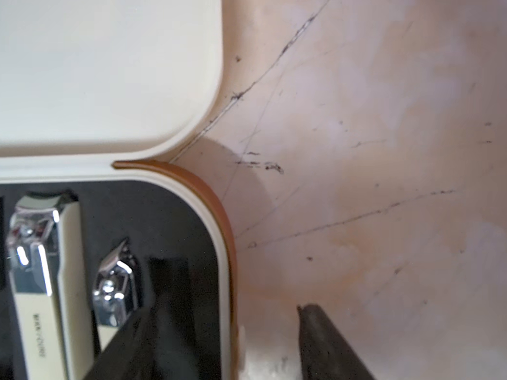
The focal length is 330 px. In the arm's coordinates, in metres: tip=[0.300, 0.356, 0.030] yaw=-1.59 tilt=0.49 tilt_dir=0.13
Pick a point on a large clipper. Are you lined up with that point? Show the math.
Large clipper: pixel (43, 293)
Going straight down, the gripper lands at: (221, 332)
Gap right in the picture ~ -0.050 m
Gap up in the picture ~ 0.012 m
Picture right, in the arm's axes = (cos(yaw), sin(yaw)) = (cos(-1.59), sin(-1.59)) = (-0.019, -1.000)
Picture up, in the arm's axes = (-sin(yaw), cos(yaw)) = (1.000, -0.019)
Move = gap right * picture right + gap up * picture up = -0.050 * (-0.019, -1.000) + 0.012 * (1.000, -0.019) = (0.013, 0.050) m
New position = tip + move = (0.300, 0.356) + (0.013, 0.050) = (0.313, 0.406) m
Length of the move = sqrt(0.013**2 + 0.050**2) = 0.052 m
Lined up (within 0.02 m)? 0.052 >= 0.02, so no
